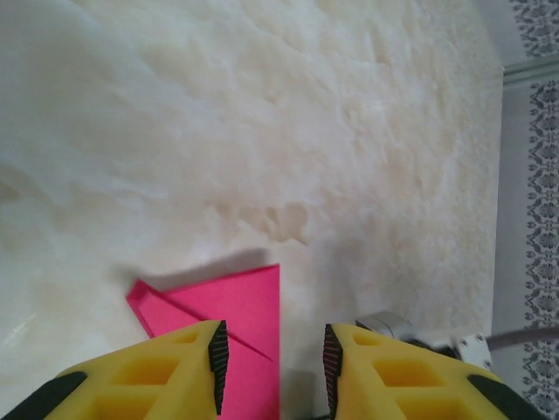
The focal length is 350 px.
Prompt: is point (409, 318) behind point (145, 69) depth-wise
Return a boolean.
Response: True

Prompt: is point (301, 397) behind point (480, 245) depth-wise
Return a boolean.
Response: False

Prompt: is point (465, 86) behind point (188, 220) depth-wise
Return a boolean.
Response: True

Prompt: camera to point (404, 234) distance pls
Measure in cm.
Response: 34.8

